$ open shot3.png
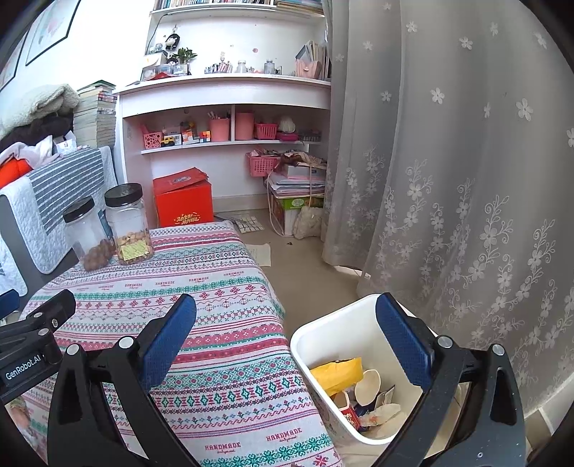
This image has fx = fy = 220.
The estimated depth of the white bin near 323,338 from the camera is 35 cm.
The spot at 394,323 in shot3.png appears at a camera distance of 8 cm.
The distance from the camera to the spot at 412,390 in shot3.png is 31 cm.
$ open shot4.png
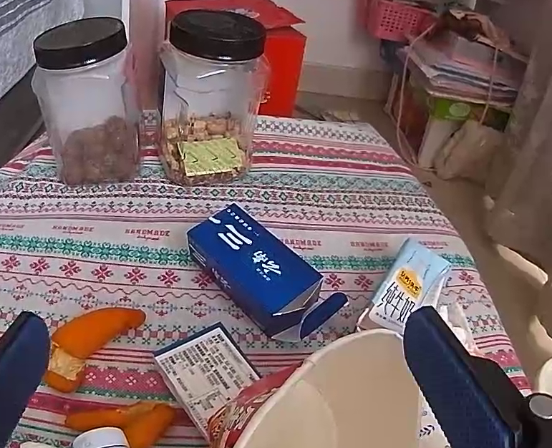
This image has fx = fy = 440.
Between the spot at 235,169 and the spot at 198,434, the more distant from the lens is the spot at 235,169.
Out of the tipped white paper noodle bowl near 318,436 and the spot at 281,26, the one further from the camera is the spot at 281,26.
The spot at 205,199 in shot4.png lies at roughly 43 cm from the camera.
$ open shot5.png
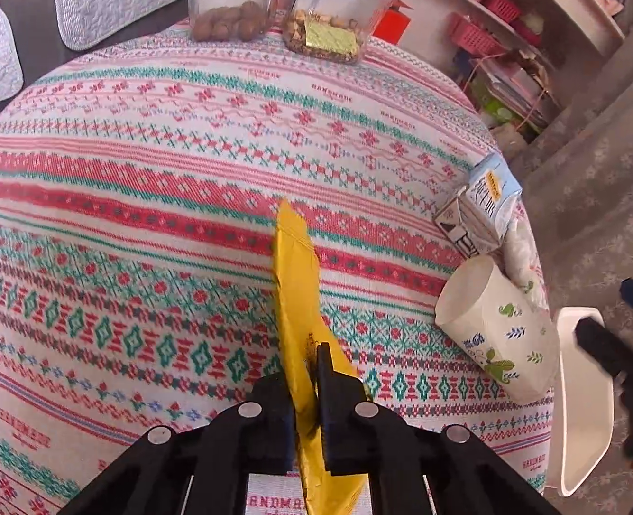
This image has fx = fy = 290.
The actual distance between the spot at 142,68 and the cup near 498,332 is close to 35 cm.
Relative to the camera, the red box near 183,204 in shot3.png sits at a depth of 87 cm.
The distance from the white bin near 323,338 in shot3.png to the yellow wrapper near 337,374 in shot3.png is 9 cm.
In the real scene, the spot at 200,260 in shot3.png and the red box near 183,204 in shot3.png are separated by 53 cm, point to point.
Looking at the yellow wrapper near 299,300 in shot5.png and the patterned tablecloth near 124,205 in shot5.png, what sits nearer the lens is the yellow wrapper.
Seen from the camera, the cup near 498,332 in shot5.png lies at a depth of 13 cm.
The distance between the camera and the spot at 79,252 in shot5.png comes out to 12 cm.
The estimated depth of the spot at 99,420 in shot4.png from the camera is 24 cm.
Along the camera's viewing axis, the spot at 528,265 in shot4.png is 85 cm out.
